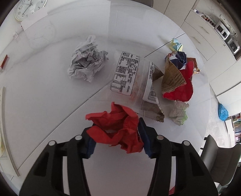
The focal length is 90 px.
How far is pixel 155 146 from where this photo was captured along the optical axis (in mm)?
70

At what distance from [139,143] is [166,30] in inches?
16.04

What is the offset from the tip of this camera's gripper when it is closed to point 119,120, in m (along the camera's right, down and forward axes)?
(0.001, -0.009, -0.025)

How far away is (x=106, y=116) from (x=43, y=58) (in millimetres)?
214

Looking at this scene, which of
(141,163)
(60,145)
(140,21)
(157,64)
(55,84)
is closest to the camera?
(60,145)

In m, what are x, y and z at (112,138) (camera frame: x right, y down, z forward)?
(-0.006, 0.041, 0.089)

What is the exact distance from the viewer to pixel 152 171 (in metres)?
0.113

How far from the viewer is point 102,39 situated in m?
0.189

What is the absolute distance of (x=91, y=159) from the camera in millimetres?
112

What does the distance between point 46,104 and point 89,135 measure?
0.109m

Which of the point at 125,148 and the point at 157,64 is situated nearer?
the point at 125,148

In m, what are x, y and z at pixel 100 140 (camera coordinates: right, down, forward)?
(-0.017, 0.042, 0.085)

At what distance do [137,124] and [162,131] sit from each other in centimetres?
7.0

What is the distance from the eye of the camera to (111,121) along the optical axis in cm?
10.2

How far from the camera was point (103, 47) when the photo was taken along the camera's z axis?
0.180 metres

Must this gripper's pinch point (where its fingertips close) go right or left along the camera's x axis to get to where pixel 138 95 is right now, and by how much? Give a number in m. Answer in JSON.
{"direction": "right", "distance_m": 0.027}

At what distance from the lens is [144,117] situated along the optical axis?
5.55 inches

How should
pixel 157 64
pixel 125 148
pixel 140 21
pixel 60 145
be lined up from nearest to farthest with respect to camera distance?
pixel 60 145, pixel 125 148, pixel 157 64, pixel 140 21

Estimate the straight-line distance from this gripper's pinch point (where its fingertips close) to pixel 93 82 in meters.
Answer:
0.078

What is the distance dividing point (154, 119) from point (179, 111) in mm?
48

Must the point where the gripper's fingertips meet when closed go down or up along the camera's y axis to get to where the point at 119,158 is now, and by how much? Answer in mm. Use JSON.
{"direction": "down", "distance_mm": 54}

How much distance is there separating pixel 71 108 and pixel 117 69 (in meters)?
0.091

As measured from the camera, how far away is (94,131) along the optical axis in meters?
0.087

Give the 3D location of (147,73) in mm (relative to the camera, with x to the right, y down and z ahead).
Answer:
(41, -36, 123)

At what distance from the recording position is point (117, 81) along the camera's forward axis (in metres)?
0.120

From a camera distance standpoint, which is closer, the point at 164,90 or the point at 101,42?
the point at 164,90

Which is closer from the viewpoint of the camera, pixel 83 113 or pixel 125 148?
pixel 125 148
